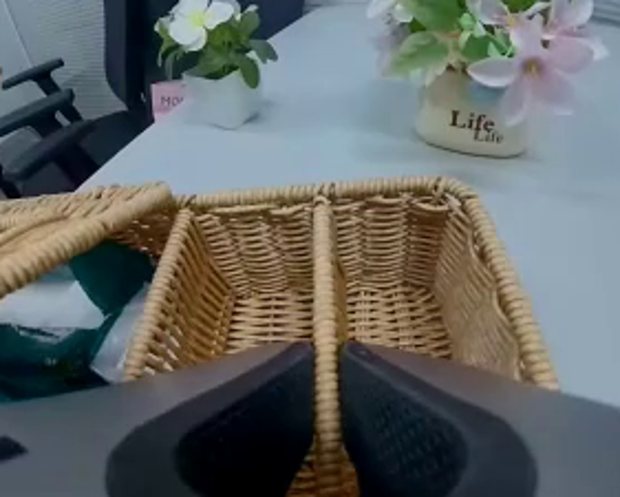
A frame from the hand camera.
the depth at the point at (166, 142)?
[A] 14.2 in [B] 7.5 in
[A] 14.2 in
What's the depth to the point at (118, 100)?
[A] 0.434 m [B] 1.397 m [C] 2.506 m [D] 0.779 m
[B] 1.397 m
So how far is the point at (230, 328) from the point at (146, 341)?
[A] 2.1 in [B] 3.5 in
[A] 2.1 in
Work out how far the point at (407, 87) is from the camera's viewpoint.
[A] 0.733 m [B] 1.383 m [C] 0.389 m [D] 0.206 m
[C] 0.389 m
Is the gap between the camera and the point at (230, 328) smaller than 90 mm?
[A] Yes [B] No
[B] No
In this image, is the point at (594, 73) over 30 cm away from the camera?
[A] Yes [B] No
[A] Yes
